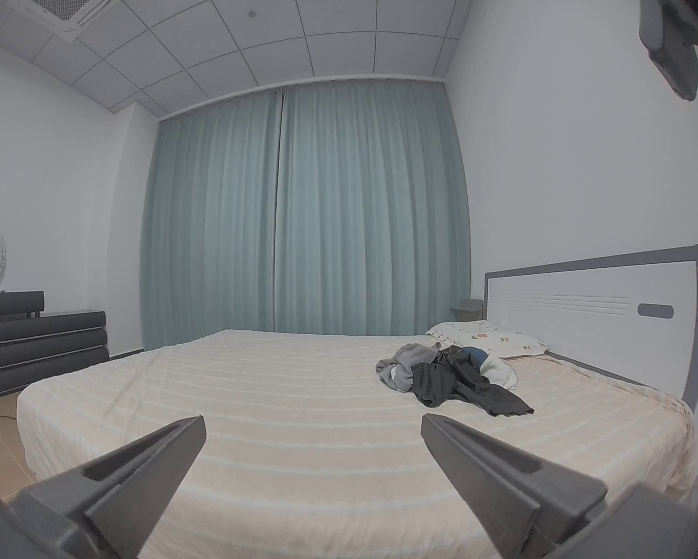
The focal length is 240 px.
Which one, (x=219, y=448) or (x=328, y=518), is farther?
(x=219, y=448)

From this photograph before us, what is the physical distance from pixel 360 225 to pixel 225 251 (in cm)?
122.9

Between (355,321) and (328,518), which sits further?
(355,321)

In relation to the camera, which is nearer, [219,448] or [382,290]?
[219,448]

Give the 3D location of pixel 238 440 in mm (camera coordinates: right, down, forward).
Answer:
(-214, 319, 371)

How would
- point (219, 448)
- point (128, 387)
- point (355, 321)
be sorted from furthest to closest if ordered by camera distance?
point (355, 321) → point (128, 387) → point (219, 448)

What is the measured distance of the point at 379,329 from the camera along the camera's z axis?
1.925 m

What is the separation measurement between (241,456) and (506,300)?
1.626 m

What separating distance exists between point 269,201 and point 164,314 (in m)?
1.584

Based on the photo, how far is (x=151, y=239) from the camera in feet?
6.642

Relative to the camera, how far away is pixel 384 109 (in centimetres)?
207.1

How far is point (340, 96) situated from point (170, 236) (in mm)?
2254

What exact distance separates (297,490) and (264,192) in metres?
2.186

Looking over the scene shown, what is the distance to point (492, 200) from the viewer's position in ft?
5.274

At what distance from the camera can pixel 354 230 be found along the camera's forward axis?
1.982m

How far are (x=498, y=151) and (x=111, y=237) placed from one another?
11.122 ft

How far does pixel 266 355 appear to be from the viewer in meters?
1.015

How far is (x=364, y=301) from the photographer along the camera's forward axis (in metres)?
1.937

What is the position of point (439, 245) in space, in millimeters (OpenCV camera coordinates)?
(777, -298, 1991)

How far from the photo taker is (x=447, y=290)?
1999 mm

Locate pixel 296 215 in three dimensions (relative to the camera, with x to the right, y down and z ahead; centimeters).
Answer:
(-44.8, -56.1, 199.6)

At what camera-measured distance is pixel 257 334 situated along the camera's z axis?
1535 millimetres

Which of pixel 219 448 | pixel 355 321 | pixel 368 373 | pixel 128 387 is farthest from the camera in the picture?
pixel 355 321
